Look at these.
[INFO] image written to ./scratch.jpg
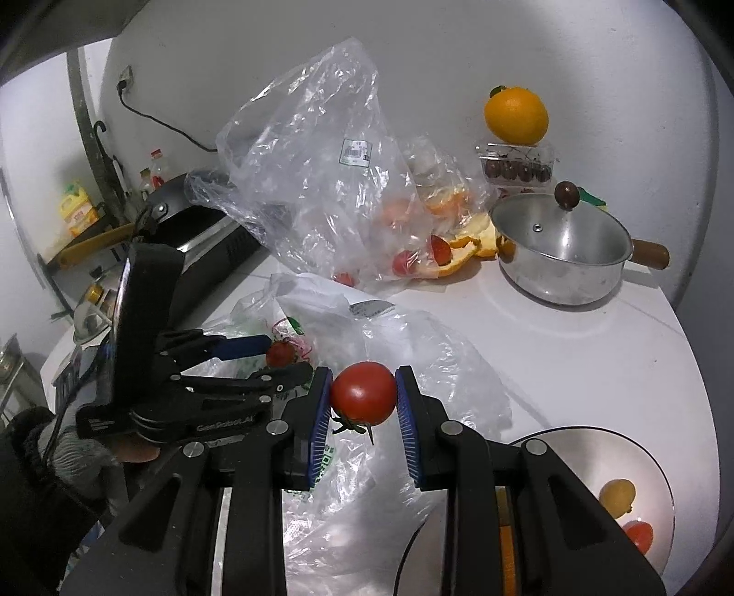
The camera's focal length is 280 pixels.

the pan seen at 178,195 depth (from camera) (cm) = 41.6
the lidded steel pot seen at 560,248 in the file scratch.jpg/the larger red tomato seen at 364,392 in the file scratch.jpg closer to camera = larger red tomato
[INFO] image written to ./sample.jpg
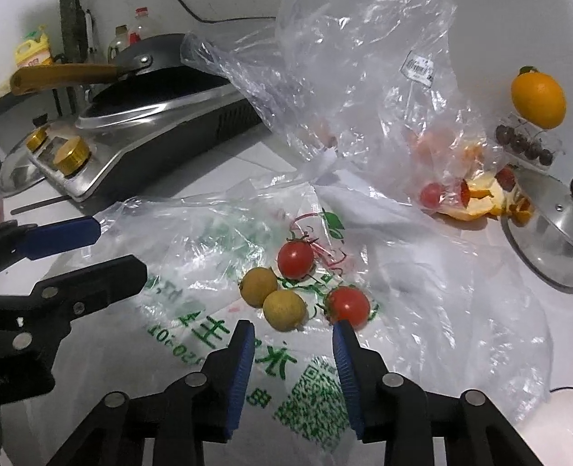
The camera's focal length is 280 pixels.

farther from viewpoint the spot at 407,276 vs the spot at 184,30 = spot at 184,30
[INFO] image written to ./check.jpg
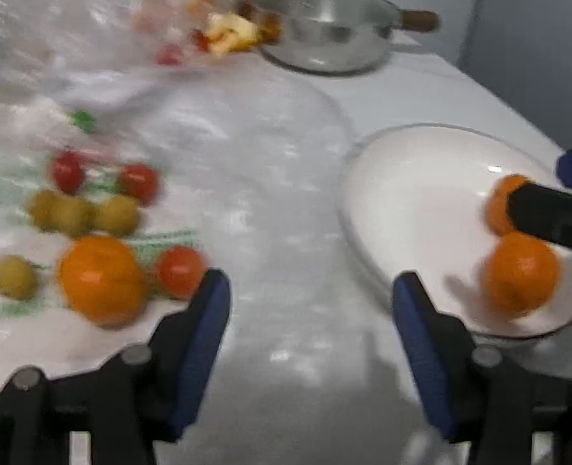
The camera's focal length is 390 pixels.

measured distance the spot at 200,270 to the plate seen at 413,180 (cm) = 16.0
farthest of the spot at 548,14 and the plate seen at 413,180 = spot at 548,14
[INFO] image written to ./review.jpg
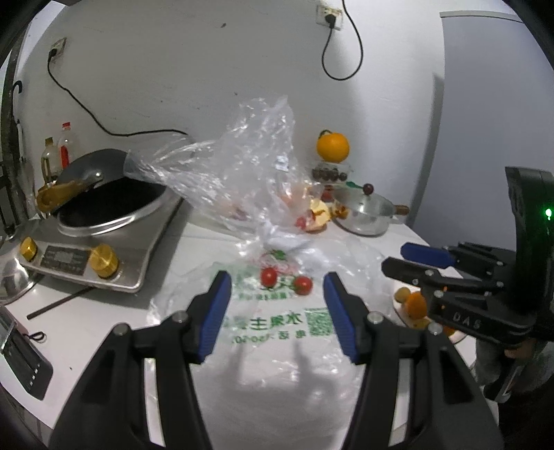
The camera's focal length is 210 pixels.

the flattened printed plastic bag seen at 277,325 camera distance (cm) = 25.5
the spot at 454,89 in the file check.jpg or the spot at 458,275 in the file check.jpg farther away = spot at 454,89 in the file check.jpg
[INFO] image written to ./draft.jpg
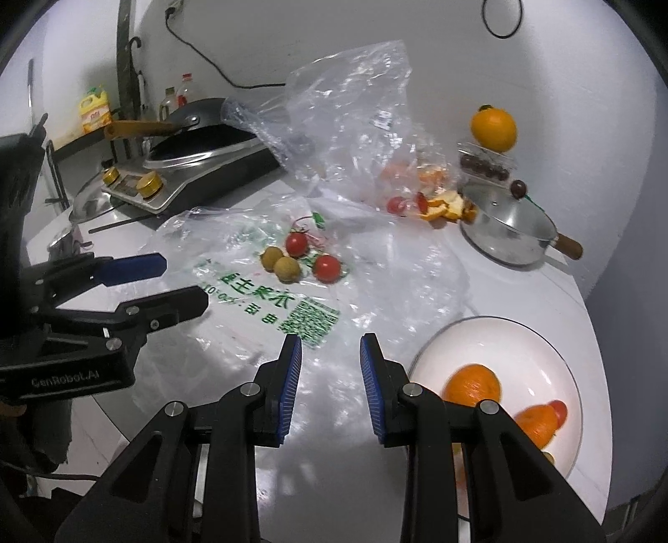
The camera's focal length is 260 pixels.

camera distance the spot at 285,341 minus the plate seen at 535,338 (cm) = -6.9
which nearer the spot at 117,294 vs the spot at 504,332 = spot at 504,332
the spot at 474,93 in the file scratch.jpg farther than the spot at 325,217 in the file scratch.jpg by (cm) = 7.9
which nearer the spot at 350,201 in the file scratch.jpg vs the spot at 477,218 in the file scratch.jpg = spot at 350,201 in the file scratch.jpg
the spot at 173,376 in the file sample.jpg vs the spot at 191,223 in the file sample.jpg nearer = spot at 173,376 in the file sample.jpg
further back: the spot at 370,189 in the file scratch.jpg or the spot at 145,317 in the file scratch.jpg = spot at 370,189 in the file scratch.jpg
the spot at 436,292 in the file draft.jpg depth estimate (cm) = 20.0
